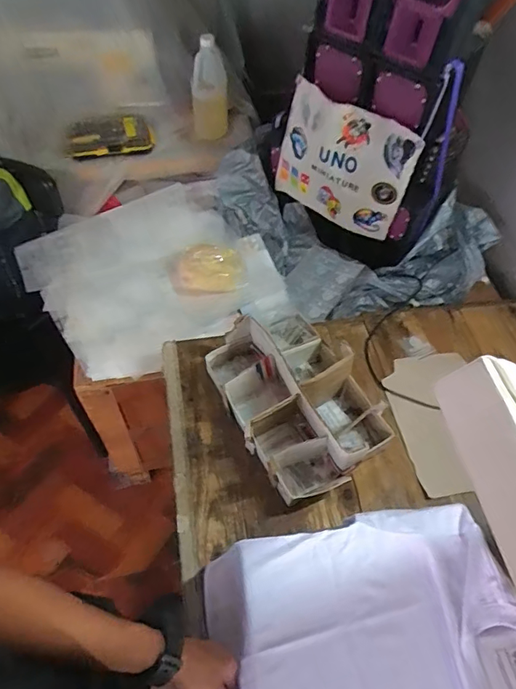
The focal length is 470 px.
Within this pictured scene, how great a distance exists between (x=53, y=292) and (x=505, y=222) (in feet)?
3.572

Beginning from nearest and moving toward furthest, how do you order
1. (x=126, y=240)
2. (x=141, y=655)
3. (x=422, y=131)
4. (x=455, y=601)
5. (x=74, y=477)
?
(x=141, y=655)
(x=455, y=601)
(x=422, y=131)
(x=126, y=240)
(x=74, y=477)

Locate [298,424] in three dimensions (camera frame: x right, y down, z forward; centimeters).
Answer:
(7.2, 14.2, 82.9)

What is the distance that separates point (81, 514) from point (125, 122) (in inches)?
43.95

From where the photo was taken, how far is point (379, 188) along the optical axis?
2.990 feet

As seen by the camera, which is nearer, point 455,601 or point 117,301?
point 455,601

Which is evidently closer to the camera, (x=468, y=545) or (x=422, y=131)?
(x=468, y=545)

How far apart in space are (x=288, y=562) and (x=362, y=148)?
729 millimetres

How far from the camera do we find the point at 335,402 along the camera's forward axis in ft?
2.728

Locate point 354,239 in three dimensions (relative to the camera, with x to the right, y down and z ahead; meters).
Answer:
(0.221, -0.241, 1.071)

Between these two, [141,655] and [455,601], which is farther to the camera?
[455,601]

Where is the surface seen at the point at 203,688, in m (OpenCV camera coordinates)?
(-0.058, 0.364, 0.494)

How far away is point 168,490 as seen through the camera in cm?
143.7

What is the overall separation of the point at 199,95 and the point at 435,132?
59.6cm

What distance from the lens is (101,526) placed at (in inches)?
55.04

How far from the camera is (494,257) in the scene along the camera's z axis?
3.722 feet

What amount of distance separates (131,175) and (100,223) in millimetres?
151

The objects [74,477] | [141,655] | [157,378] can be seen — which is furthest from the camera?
[74,477]

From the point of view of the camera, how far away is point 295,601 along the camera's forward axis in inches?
21.88

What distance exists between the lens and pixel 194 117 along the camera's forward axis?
119.7cm

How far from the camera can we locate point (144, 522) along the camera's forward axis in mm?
1389

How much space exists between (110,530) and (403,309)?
1045 mm

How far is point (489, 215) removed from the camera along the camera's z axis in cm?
111.2
